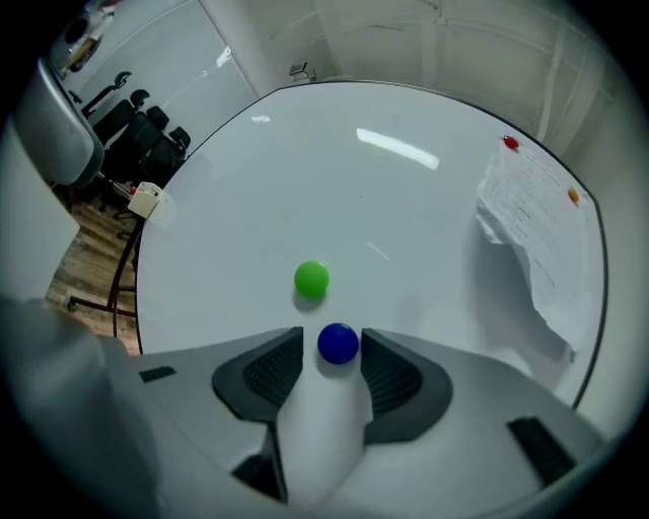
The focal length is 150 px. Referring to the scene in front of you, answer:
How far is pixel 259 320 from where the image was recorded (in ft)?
0.420

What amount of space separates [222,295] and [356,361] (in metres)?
0.151

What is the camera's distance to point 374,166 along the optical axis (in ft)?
0.508

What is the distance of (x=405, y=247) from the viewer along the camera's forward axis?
0.118 metres

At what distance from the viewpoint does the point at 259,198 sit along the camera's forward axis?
185 mm

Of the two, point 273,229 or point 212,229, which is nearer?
point 273,229

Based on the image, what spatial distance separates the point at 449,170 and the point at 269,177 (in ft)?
0.750

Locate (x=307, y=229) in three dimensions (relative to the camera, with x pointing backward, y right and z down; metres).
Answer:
(-0.148, -0.020, -0.026)

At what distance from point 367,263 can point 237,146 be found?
40.6 centimetres

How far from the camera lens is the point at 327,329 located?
0.098 m

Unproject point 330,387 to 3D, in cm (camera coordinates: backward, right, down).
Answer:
(-9.6, 0.1, 10.0)

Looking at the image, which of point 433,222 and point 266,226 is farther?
point 266,226

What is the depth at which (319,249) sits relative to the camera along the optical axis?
137mm

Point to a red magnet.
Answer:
[511,143]

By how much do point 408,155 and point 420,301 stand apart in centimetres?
16.2

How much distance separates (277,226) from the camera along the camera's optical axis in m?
0.159

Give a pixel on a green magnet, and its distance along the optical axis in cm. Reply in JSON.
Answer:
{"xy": [311, 280], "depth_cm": 11.9}

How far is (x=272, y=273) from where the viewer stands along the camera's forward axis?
0.141 meters

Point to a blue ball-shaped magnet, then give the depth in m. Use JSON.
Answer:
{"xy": [339, 344], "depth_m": 0.092}
